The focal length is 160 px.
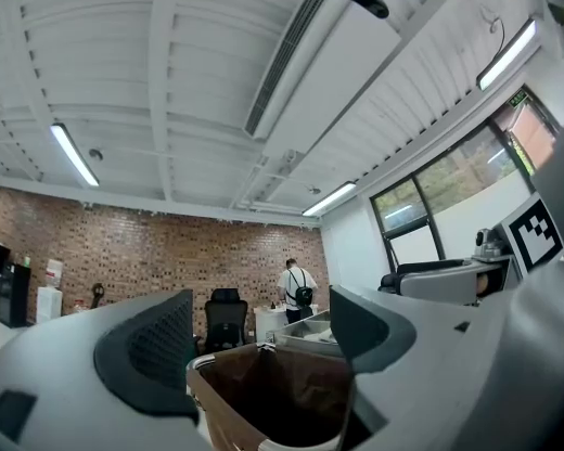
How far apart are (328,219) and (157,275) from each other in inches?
147.15

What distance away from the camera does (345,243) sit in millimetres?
3578

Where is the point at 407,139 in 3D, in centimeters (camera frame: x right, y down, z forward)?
(202.8, -129.8, 207.7)

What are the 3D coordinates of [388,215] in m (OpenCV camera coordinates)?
(2.094, -0.164, 2.952)

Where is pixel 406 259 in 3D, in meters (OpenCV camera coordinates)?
(2.300, 0.668, 2.697)

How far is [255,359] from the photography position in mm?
490

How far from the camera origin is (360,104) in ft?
4.335

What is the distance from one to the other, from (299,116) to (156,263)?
2.898 meters

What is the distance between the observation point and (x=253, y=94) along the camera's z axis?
4.239 feet

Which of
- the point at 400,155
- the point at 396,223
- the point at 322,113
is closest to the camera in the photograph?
the point at 322,113

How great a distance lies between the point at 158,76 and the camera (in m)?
0.803

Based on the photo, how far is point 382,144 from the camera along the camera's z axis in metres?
2.183

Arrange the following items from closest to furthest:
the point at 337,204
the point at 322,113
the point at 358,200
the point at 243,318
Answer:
1. the point at 322,113
2. the point at 243,318
3. the point at 358,200
4. the point at 337,204

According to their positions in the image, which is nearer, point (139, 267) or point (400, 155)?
point (139, 267)

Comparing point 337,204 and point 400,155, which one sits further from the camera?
point 337,204

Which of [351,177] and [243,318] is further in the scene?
[351,177]

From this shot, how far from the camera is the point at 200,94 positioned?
1169mm

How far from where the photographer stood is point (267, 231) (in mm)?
3448

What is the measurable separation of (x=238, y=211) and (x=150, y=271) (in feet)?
6.312

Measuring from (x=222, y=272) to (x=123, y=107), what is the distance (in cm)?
279.1

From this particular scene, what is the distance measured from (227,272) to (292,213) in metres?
1.910

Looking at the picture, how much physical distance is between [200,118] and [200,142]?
0.364m

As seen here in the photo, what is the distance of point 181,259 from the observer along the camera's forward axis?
2.437 meters
